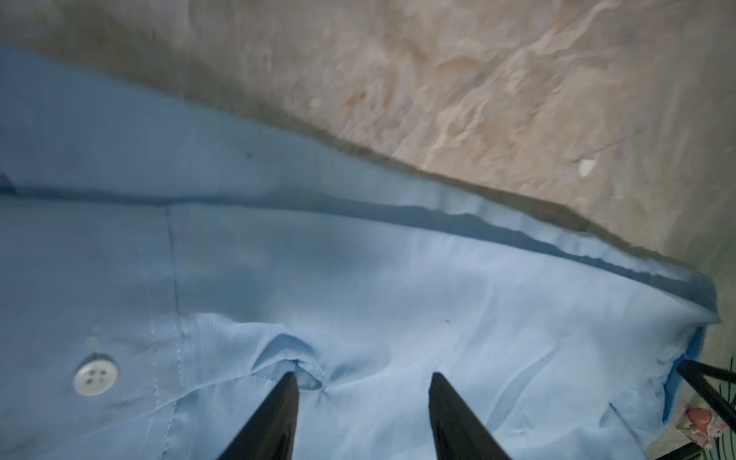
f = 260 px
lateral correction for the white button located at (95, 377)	left
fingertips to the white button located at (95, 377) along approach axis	12 mm
